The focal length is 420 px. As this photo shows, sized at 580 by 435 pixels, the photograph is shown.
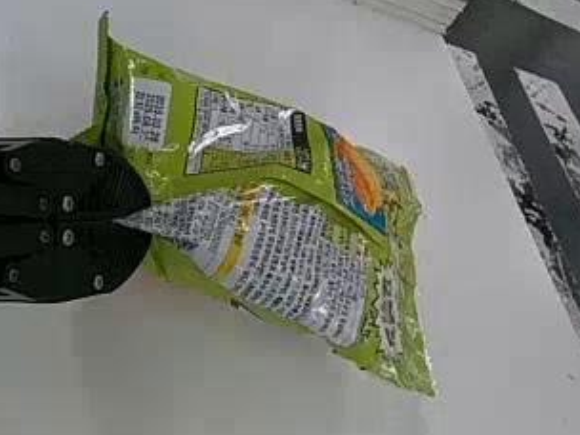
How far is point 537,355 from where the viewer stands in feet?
1.16

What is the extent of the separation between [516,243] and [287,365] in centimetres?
28.3

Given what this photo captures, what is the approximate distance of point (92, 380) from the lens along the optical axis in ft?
0.68

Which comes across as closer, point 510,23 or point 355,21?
point 355,21

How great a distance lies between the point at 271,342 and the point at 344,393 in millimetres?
57

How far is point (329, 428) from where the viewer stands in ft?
0.81

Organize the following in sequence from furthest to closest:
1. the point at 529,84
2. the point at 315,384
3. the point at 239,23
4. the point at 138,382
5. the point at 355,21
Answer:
the point at 529,84 → the point at 355,21 → the point at 239,23 → the point at 315,384 → the point at 138,382

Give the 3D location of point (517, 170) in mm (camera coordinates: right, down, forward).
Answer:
(1066, -219, 1961)

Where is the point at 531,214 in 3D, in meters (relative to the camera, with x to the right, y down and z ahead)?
(1.061, -0.013, 1.842)

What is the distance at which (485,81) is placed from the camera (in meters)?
2.26

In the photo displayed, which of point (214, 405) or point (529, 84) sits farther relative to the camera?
point (529, 84)

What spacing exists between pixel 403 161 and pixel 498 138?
189.2 cm

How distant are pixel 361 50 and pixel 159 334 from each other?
376 millimetres

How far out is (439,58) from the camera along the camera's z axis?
0.53 metres

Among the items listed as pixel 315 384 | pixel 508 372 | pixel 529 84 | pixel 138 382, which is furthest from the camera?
pixel 529 84

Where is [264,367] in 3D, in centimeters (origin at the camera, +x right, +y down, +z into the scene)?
(-1.6, 9.0, 24.9)

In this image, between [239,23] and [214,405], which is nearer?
[214,405]

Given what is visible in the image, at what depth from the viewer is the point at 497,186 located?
0.45 meters

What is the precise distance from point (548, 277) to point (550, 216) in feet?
5.74

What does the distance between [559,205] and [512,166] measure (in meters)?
0.30

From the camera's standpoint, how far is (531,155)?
2.09 meters

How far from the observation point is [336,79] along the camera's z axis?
420 mm

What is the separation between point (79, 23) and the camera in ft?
1.04
